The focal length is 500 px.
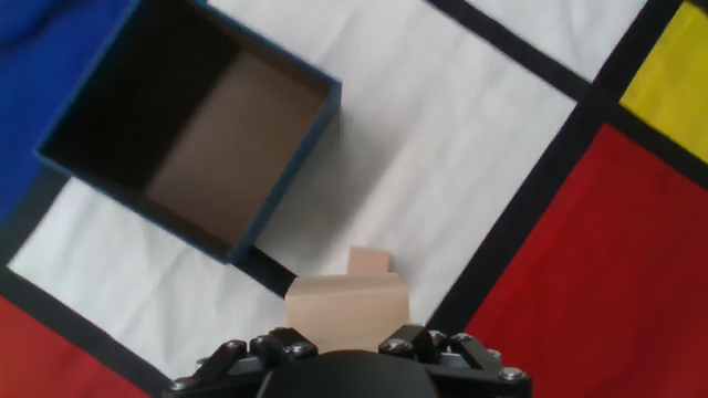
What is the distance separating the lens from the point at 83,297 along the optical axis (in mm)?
386

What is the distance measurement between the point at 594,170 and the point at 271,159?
0.856 ft

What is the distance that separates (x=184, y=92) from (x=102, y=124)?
0.211ft

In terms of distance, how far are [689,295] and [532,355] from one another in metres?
0.14

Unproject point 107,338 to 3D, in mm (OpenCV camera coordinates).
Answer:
(-191, 111, 385)

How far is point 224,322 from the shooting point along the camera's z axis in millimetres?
389

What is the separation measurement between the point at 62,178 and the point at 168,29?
14.2 centimetres

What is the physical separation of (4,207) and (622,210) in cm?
48.7

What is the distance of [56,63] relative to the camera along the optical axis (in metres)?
0.39

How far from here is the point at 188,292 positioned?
38.9cm

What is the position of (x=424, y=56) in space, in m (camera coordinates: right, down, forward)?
(0.054, -0.112, 0.407)

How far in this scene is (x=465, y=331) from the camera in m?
0.40

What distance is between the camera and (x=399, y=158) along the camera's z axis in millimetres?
402

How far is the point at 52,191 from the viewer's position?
0.39 m

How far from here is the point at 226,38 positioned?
397mm

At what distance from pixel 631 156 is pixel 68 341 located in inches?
18.39

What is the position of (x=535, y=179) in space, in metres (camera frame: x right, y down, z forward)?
(0.144, -0.012, 0.405)

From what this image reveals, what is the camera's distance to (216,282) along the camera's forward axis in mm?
390
